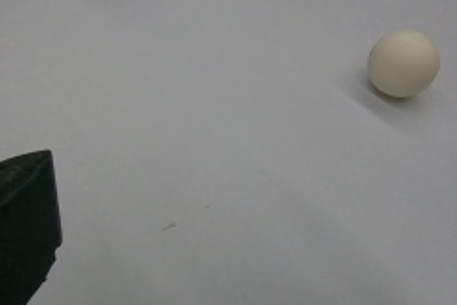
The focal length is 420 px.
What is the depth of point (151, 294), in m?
0.15
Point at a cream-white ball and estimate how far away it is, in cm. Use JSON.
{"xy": [404, 58], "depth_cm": 23.2}
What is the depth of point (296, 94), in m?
0.24
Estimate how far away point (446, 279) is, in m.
0.18
